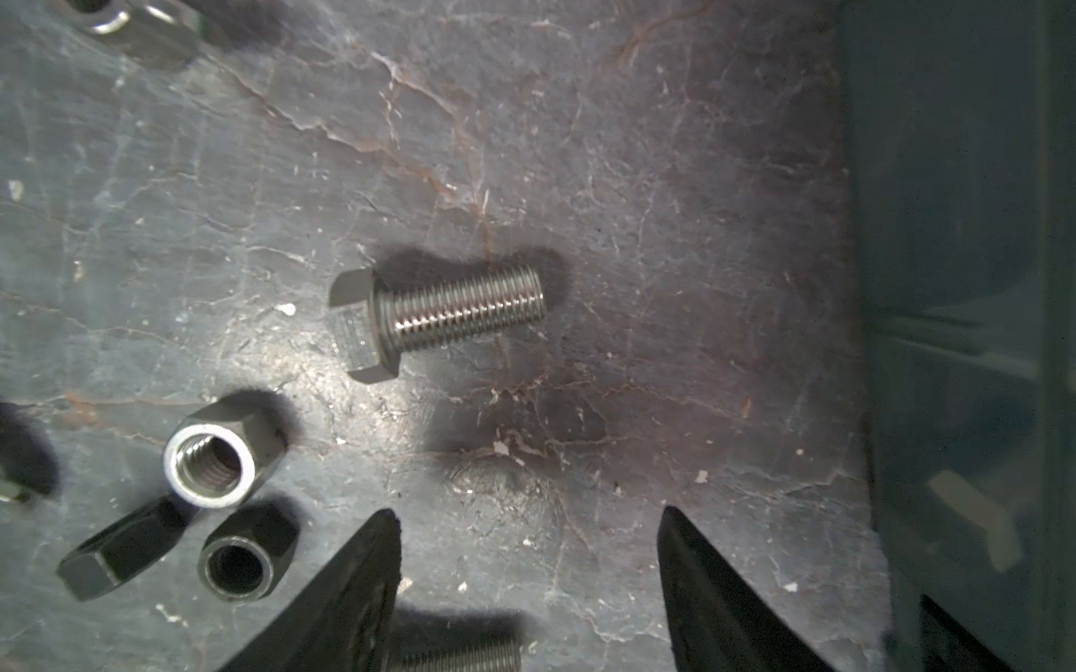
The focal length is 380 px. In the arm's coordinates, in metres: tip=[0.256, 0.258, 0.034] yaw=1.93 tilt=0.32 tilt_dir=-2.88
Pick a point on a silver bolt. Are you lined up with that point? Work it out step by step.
Silver bolt: pixel (444, 315)
Going straight down, the gripper lands at: (522, 484)
Offset right in the image: about -0.020 m
Offset up in the image: about 0.051 m
Image right, in the arm's axes = (cos(yaw), sin(yaw)) = (cos(1.93), sin(1.93)) = (-0.352, 0.936)
Image up, in the arm's axes = (-sin(yaw), cos(yaw)) = (-0.936, -0.352)
Move = offset right * image right + offset up * image up = -0.020 * (-0.352, 0.936) + 0.051 * (-0.936, -0.352) = (-0.041, -0.037) m
Target = tip + move = (0.256, 0.258) + (-0.041, -0.037) = (0.215, 0.221) m
Distance to move = sqrt((-0.041)^2 + (-0.037)^2) = 0.055 m
Lined up (within 0.02 m)? 0.055 >= 0.02, so no
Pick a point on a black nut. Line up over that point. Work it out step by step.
Black nut: pixel (236, 561)
Going straight down, the gripper lands at: (522, 484)
Offset right in the image: about -0.085 m
Offset up in the image: about -0.017 m
Image right, in the arm's axes = (cos(yaw), sin(yaw)) = (cos(1.93), sin(1.93)) = (-0.352, 0.936)
Image up, in the arm's axes = (-sin(yaw), cos(yaw)) = (-0.936, -0.352)
Move = offset right * image right + offset up * image up = -0.085 * (-0.352, 0.936) + (-0.017) * (-0.936, -0.352) = (0.046, -0.074) m
Target = tip + move = (0.256, 0.258) + (0.046, -0.074) = (0.302, 0.184) m
Distance to move = sqrt(0.046^2 + (-0.074)^2) = 0.087 m
Lined up already (within 0.02 m)? 0.087 >= 0.02, so no
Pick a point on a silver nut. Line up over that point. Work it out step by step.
Silver nut: pixel (208, 466)
Going straight down, the gripper lands at: (522, 484)
Offset right in the image: about -0.086 m
Offset up in the image: about 0.012 m
Image right, in the arm's axes = (cos(yaw), sin(yaw)) = (cos(1.93), sin(1.93)) = (-0.352, 0.936)
Image up, in the arm's axes = (-sin(yaw), cos(yaw)) = (-0.936, -0.352)
Move = offset right * image right + offset up * image up = -0.086 * (-0.352, 0.936) + 0.012 * (-0.936, -0.352) = (0.019, -0.085) m
Target = tip + move = (0.256, 0.258) + (0.019, -0.085) = (0.275, 0.173) m
Distance to move = sqrt(0.019^2 + (-0.085)^2) = 0.087 m
Lined up already (within 0.02 m)? 0.087 >= 0.02, so no
